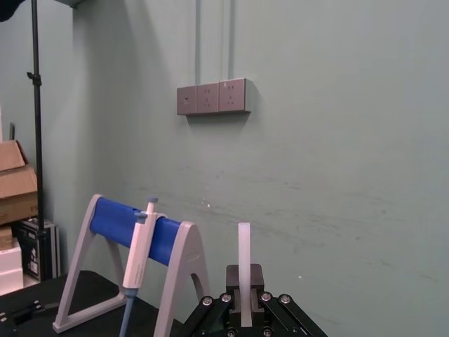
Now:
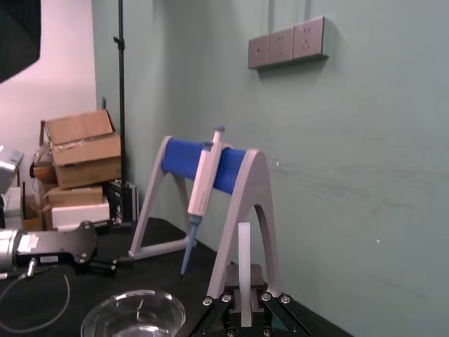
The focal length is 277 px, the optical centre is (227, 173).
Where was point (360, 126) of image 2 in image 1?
[280, 176]
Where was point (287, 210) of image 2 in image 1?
[219, 250]
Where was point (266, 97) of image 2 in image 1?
[196, 142]
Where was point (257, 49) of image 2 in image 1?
[185, 97]
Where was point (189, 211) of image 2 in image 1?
[125, 285]
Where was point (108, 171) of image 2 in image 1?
[19, 209]
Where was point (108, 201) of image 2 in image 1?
[19, 243]
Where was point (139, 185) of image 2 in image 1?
[60, 224]
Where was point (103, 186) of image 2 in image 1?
[12, 226]
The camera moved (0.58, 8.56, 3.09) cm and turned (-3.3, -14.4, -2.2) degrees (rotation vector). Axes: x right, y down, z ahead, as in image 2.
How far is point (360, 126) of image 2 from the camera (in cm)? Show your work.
Match in image 1: (280, 176)
Lens distortion: small
Corrected for the turn = (280, 176) rotated by (3.3, 14.4, 2.2) degrees = (358, 163)
Disparity in y = 163 - 126 = 37 px
Pixels from centre = 163 - 173 = -10 px
Depth = (focal length · move down - pixels from centre · move ahead) / disparity = (277 · 8.56 - (-10) · 3.09) / 37 = (2371.12 - (-30.9)) / 37 = 2402.02 / 37 = 64.9 cm
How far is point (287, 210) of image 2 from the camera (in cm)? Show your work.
Match in image 1: (219, 250)
Lens distortion: small
Corrected for the turn = (219, 250) rotated by (3.3, 14.4, 2.2) degrees = (287, 236)
Disparity in y = 236 - 210 = 26 px
Pixels from centre = 236 - 173 = 63 px
Depth = (focal length · move down - pixels from centre · move ahead) / disparity = (277 · 8.56 - 63 · 3.09) / 26 = (2371.12 - 194.67) / 26 = 2176.45 / 26 = 83.7 cm
